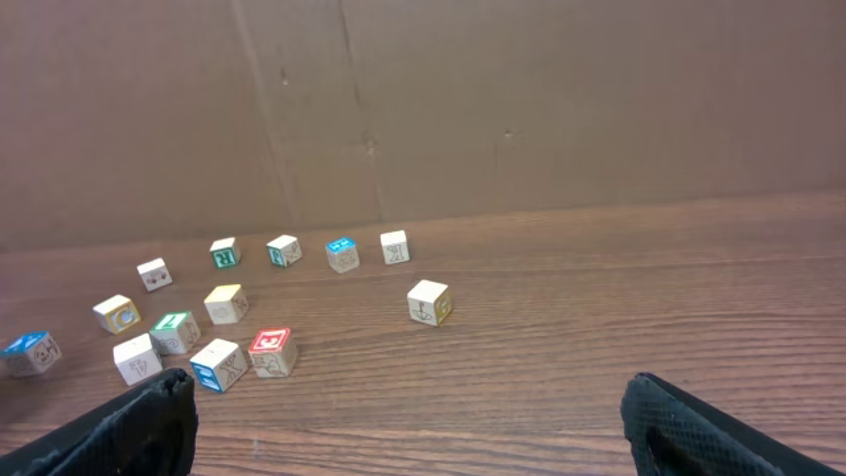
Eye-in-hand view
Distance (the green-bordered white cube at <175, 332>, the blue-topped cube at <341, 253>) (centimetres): 19.3
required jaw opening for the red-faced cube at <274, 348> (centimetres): 3.9
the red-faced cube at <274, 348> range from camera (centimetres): 36.5
